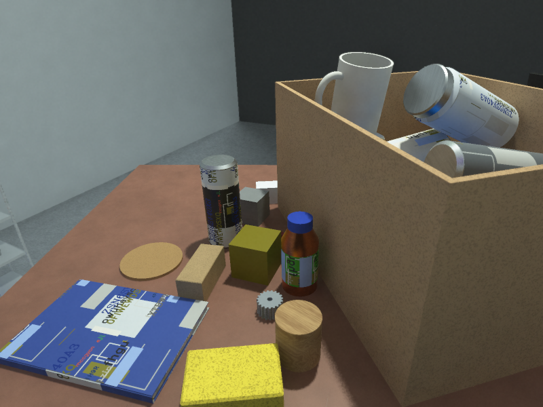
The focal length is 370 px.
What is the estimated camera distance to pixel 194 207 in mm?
684

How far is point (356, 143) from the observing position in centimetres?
34.3

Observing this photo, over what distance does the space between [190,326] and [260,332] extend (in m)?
0.078

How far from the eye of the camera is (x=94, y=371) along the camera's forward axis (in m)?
0.362

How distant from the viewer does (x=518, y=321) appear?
1.048 ft

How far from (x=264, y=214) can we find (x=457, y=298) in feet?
1.256

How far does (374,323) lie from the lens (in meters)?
0.360

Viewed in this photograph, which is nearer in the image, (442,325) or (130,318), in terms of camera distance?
(442,325)

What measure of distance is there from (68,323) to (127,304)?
0.064m

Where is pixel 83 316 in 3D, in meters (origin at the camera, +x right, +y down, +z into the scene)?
(-0.218, 0.131, 0.428)

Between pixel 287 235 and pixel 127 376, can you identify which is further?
pixel 287 235

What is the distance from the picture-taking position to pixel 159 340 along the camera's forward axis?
394 millimetres

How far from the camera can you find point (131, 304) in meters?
0.443

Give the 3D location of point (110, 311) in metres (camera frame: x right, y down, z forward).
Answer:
(-0.190, 0.126, 0.435)

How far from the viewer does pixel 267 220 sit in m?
0.632

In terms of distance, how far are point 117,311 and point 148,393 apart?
0.415 feet

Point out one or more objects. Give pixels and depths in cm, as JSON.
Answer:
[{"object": "can", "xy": [221, 198], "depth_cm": 51.8}, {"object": "jar", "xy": [459, 107], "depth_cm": 44.6}, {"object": "cylinder", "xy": [298, 335], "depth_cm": 34.3}, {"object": "block", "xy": [254, 205], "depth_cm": 59.9}]

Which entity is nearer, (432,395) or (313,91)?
(432,395)
